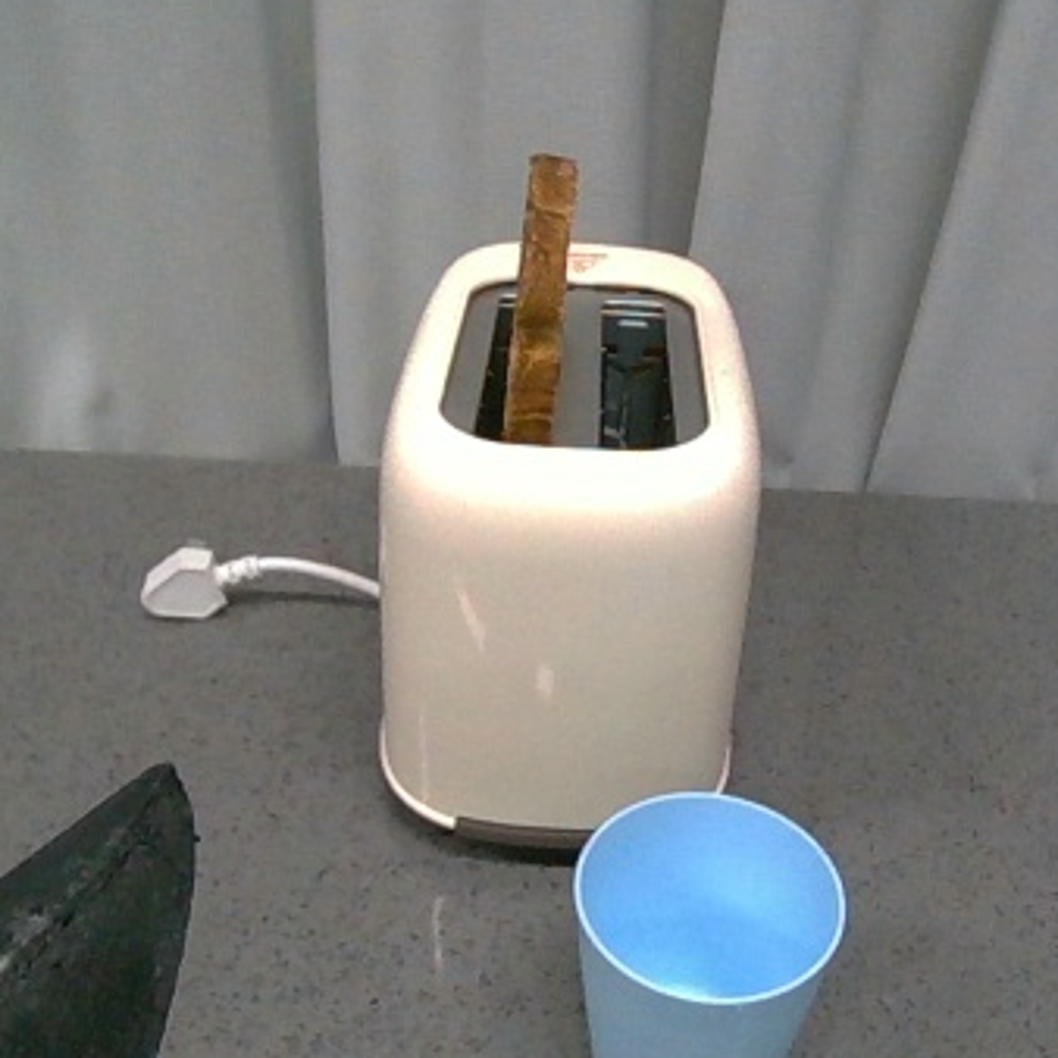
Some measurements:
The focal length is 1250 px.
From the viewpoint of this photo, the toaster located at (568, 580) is 400 mm away.
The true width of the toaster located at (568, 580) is 123 mm.
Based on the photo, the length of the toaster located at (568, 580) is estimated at 245 mm.
